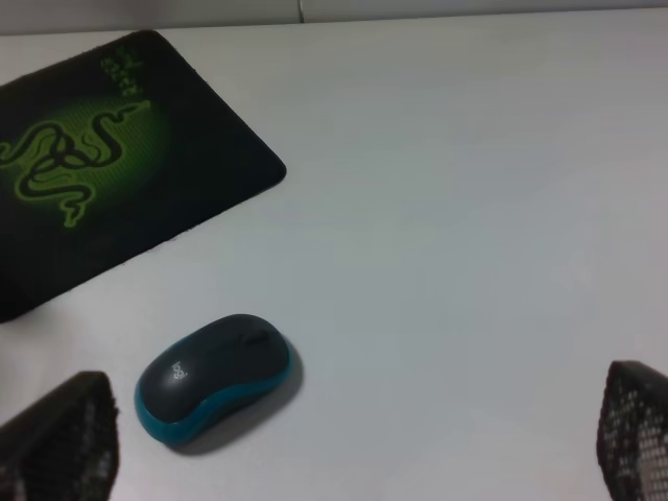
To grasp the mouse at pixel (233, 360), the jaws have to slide left.
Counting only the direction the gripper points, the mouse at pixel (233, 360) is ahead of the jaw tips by 23 centimetres.
